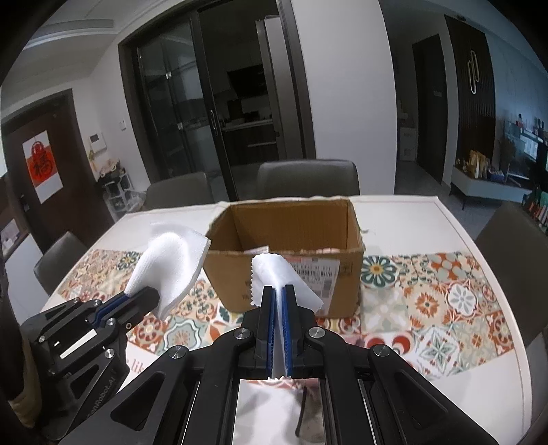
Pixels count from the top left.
Operator: What distance is the tiled tablecloth @ (445, 301) from the camera at, in metres? Just the number.
Robot: 0.29
Operator: Depth check: which is nearer the camera, the open cardboard box @ (291, 236) or pixel (176, 114)?
Robot: open cardboard box @ (291, 236)
Operator: With pixel (279, 274) as zero, what's the depth of pixel (161, 95), in metres? Just the number.
Robot: 1.18
Operator: When you look at this picture and think about how far things are from the camera, which would you say is nearer, pixel (212, 160) or pixel (381, 146)?
Robot: pixel (381, 146)
Operator: the depth at pixel (451, 196), in metres? Just the number.
Robot: 1.86
Operator: Pixel (109, 191) is how far from the camera, in metres? Just the number.
Robot: 1.61
